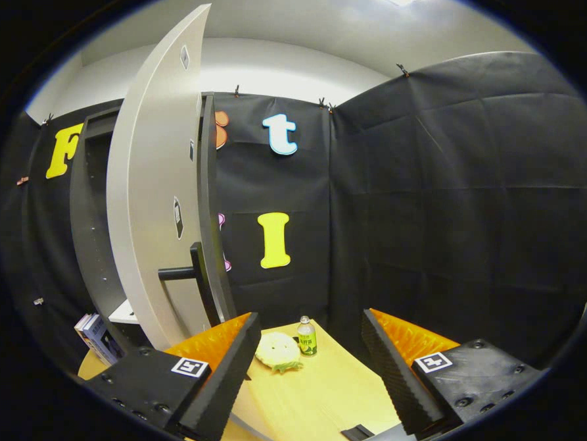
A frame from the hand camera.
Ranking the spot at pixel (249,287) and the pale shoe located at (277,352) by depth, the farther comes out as the spot at pixel (249,287).
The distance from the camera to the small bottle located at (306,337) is 0.586 m.
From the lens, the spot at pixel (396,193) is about 0.750 m away.
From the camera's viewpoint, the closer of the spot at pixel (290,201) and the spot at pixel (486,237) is the spot at pixel (486,237).
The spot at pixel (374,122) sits 0.790 m from the camera.
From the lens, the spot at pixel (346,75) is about 1.145 m away.
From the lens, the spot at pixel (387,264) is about 0.797 m away.
